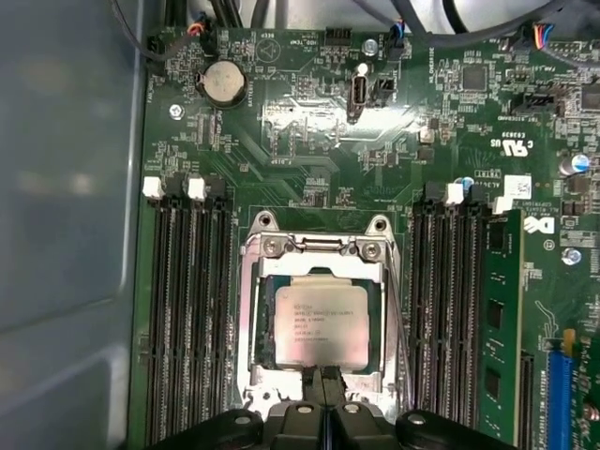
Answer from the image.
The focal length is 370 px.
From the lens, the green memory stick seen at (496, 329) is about 0.160 m away.
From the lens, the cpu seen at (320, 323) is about 0.171 m away.
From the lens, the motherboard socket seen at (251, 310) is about 0.178 m away.
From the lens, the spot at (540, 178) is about 0.179 m away.
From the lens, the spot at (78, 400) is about 0.148 m away.
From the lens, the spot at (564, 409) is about 0.165 m away.
